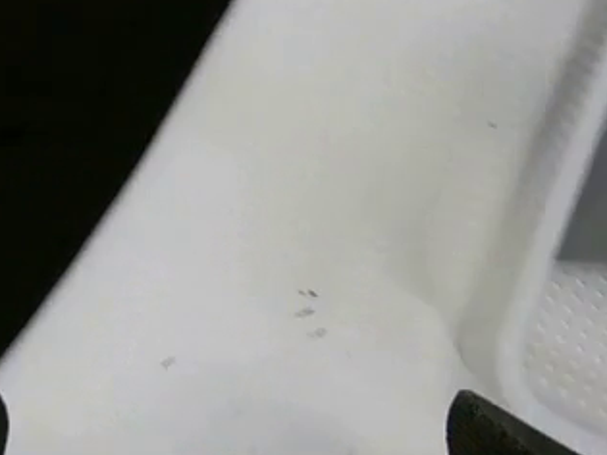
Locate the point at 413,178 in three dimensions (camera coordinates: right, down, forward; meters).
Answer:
(0.064, -0.028, 0.455)

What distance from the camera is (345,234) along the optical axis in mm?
434

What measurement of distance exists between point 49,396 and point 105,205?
0.101m

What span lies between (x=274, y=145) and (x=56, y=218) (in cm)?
12.5

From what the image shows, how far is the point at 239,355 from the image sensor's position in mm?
401

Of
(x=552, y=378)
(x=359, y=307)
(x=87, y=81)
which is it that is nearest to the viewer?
(x=87, y=81)

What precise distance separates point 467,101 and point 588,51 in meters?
0.072

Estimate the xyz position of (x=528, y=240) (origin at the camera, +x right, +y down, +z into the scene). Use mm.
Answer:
(106, 7, 366)

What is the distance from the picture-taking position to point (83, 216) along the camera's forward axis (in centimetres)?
38.2

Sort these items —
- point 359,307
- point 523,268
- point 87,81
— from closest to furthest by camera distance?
point 523,268 < point 87,81 < point 359,307

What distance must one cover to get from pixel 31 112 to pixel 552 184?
25.8 centimetres

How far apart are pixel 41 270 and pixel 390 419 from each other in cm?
20.8

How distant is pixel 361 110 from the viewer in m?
0.449

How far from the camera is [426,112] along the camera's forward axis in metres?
0.465

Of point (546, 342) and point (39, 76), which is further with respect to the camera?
point (546, 342)

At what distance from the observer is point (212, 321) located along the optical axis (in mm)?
399

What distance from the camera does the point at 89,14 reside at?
0.400 m

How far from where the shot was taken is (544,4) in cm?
50.8

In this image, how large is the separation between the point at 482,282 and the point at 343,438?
0.412 ft

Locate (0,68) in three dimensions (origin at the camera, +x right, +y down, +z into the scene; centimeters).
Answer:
(-15.2, -7.9, 37.9)

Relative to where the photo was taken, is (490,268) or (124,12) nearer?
(124,12)

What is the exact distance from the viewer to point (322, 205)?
43.1 centimetres

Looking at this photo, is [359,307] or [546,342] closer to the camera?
[359,307]
